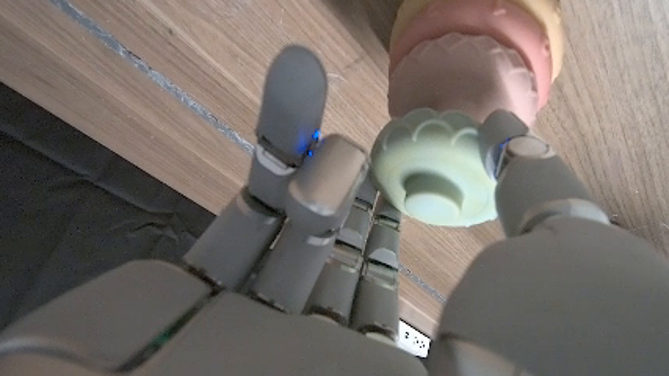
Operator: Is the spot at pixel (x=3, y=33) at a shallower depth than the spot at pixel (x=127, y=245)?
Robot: yes
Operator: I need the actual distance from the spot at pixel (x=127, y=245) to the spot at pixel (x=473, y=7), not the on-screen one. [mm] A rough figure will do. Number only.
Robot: 539
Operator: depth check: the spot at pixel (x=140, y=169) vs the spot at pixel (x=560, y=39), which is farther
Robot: spot at pixel (x=140, y=169)
